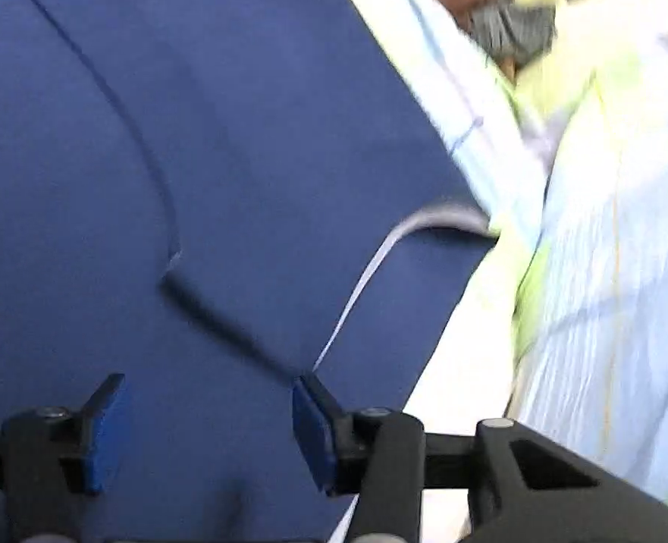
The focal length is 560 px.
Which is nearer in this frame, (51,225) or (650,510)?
(650,510)

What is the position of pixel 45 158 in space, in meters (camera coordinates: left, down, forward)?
(0.094, -0.038, 0.165)

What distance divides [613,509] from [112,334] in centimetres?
14.5

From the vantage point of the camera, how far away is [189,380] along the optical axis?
0.589 ft

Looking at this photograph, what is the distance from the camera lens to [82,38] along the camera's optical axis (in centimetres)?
19.1

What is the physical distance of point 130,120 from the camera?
0.647 ft

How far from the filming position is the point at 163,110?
0.212 meters

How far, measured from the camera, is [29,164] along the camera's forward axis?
160 millimetres

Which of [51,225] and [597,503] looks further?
[51,225]

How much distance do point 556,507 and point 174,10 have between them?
249mm

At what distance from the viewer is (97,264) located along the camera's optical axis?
168mm

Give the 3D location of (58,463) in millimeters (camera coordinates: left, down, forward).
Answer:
(42, 30, 76)

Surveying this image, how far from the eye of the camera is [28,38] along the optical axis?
173mm

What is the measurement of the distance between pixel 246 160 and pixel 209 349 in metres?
0.090

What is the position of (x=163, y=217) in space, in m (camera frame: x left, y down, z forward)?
(0.061, -0.020, 0.195)

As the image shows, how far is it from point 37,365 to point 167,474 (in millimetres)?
52

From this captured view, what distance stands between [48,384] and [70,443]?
0.206ft

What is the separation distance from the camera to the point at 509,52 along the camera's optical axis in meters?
0.976

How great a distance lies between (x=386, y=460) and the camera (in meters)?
0.086

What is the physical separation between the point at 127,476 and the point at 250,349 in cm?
6.8
